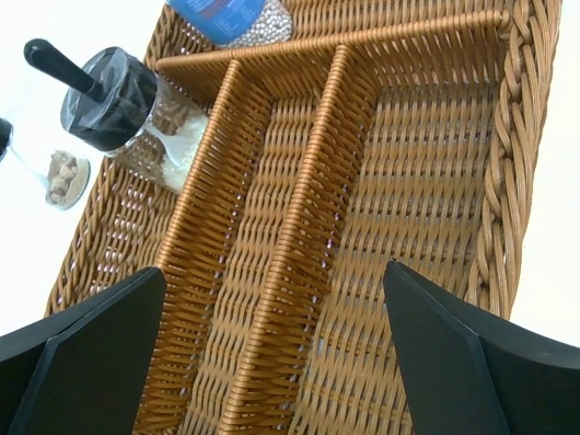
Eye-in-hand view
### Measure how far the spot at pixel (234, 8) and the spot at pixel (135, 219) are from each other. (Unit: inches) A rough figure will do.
Approximately 7in.

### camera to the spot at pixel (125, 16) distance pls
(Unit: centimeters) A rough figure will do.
Approximately 54cm.

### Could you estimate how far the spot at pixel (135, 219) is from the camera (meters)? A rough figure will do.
Approximately 0.35m.

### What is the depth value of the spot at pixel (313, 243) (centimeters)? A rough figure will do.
Approximately 24cm.

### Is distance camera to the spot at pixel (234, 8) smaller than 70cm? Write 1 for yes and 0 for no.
1

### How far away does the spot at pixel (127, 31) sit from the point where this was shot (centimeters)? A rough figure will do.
Approximately 52cm.

